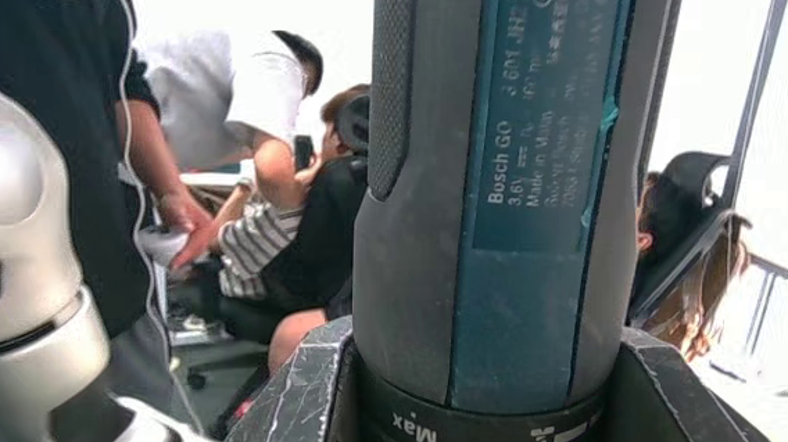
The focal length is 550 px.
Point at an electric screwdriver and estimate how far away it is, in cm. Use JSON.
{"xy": [493, 280], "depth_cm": 6.3}
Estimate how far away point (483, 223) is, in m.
0.061
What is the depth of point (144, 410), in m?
0.303
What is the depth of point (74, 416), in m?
0.265
